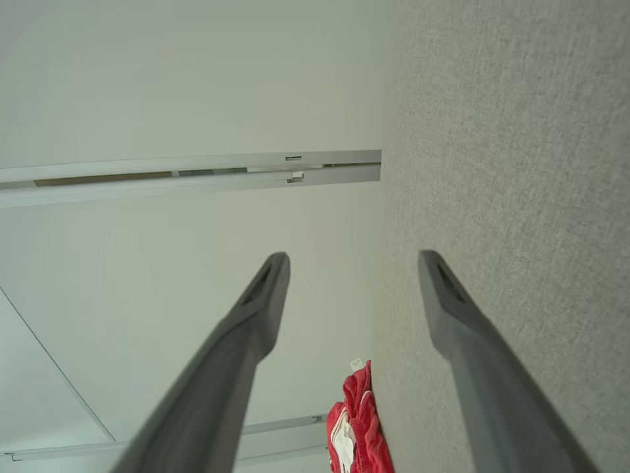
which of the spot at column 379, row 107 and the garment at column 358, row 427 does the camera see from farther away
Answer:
the spot at column 379, row 107
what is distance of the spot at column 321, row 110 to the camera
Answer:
68 centimetres
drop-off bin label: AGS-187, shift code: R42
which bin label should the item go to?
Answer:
AGS-187
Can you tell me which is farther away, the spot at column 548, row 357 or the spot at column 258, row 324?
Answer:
the spot at column 548, row 357
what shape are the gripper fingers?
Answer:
long and tapered with blunt tips
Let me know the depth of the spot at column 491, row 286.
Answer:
18 centimetres
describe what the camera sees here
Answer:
A dark two-fingered gripper in front of a grey fabric-like surface, with pale smooth panels on the left and a bunched red and white cloth item near the bottom.
